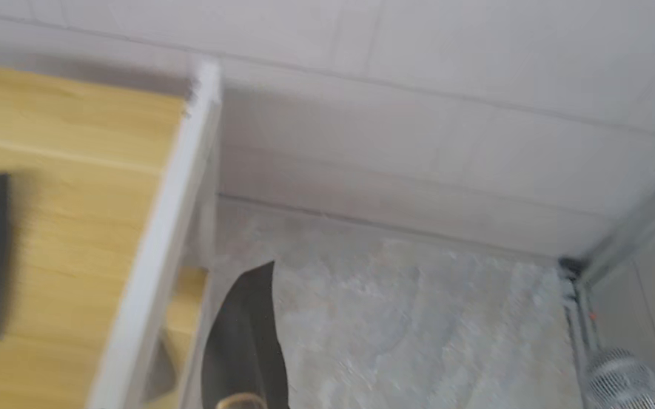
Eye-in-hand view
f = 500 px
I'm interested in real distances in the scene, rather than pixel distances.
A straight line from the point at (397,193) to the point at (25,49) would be 48.7cm long.
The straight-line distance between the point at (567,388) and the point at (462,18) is 40.1cm.
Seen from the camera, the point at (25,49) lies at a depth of 56.3cm.
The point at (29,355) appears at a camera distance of 18.8cm.
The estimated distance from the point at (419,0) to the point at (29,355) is 44.2cm.
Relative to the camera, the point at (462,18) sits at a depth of 51.4cm.
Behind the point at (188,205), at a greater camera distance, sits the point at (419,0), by 27.5cm.
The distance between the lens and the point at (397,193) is 68.1cm.
